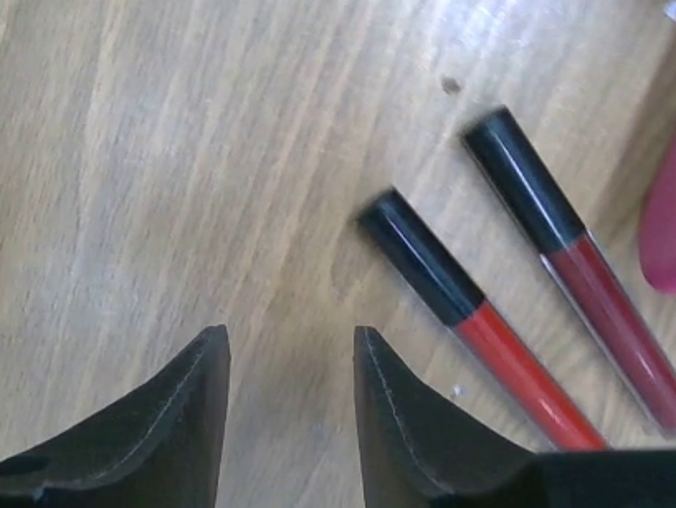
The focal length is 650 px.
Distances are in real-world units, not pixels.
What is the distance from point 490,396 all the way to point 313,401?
50 mm

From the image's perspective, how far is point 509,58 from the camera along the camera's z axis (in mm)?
169

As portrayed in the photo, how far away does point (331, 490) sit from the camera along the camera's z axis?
0.191 meters

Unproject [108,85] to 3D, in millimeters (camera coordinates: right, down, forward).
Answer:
(-60, -44, 167)

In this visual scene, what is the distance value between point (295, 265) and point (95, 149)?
0.062m

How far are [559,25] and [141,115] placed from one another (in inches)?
4.36

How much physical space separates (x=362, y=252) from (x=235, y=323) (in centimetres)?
4.1

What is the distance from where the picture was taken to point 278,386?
0.184 m

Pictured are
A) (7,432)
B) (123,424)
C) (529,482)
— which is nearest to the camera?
(529,482)

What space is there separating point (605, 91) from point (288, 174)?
0.281 ft

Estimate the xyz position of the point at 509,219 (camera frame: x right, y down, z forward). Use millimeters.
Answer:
(46, -9, 176)

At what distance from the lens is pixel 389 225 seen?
0.164 m

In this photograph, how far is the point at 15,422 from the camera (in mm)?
185

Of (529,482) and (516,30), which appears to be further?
(516,30)

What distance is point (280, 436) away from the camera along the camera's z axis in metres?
0.187

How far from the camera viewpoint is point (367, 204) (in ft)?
0.573

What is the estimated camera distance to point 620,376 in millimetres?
181

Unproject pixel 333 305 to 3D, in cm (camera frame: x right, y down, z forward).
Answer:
(-0.2, 1.4, 18.0)

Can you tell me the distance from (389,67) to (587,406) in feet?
0.362

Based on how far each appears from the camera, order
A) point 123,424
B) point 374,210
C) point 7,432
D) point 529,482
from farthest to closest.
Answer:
point 7,432
point 374,210
point 123,424
point 529,482

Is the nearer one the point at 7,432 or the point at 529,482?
the point at 529,482

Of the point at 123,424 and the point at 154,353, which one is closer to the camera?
the point at 123,424

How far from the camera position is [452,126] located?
17.1 centimetres
